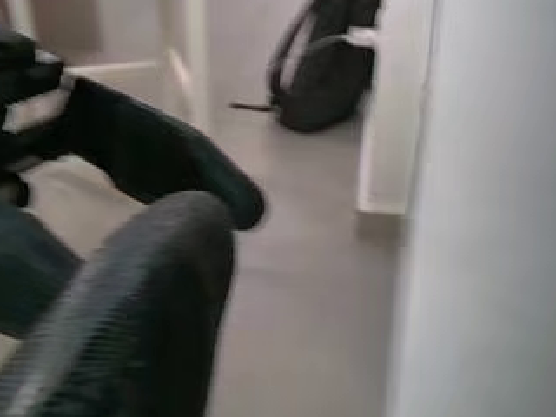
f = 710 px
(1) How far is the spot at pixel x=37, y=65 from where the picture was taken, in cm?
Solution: Roughly 23.3 centimetres.
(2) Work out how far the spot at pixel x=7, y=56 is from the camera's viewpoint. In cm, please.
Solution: Depth: 22.2 centimetres.
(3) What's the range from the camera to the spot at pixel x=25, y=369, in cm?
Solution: 7.0 centimetres.
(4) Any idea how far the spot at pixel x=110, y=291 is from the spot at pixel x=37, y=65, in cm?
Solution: My estimate is 17.9 centimetres.
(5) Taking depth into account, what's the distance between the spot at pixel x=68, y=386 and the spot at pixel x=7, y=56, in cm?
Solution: Around 17.9 centimetres, point to point.
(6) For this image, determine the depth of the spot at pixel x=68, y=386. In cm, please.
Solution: 6.8 centimetres, roughly.
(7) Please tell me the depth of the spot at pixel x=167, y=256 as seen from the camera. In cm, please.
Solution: Depth: 8.2 centimetres.
